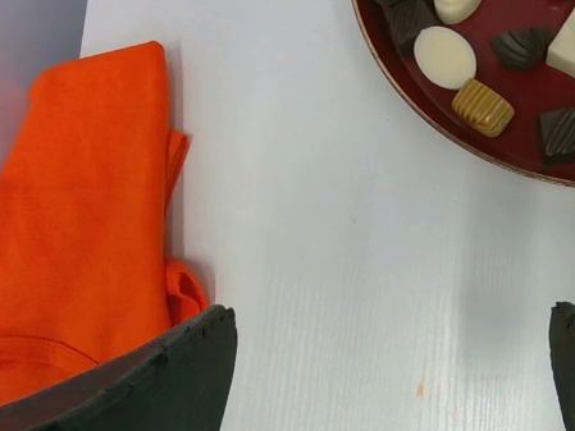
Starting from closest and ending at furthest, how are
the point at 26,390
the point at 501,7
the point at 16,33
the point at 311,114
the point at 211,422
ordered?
the point at 211,422 < the point at 501,7 < the point at 311,114 < the point at 26,390 < the point at 16,33

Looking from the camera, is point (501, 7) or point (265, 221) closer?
point (501, 7)

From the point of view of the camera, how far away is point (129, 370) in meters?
0.10

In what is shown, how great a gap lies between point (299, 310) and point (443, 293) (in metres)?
0.09

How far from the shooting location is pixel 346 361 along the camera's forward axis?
313 millimetres

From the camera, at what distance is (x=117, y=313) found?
0.37 metres

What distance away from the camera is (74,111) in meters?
0.42

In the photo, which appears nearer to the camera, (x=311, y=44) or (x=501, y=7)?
(x=501, y=7)

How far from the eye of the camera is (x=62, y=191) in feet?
1.34

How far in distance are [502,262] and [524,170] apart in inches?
2.04

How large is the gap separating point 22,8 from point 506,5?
1.131 feet

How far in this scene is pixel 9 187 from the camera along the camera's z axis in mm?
428

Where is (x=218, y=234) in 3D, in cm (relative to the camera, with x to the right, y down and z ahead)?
(-4.2, 1.3, 36.8)

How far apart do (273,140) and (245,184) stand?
0.110 ft

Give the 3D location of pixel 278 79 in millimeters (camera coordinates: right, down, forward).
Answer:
(-4, -85, 360)

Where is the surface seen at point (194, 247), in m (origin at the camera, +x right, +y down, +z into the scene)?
(-0.058, 0.021, 0.376)

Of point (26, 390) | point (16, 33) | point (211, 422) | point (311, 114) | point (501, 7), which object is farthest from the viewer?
point (16, 33)

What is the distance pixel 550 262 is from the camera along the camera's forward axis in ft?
0.86

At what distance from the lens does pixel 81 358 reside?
0.38 meters

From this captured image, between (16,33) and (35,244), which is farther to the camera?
(16,33)

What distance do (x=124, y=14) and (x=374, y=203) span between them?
0.791 feet

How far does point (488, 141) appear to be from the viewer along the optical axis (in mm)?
280

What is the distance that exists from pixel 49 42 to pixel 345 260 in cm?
29.9
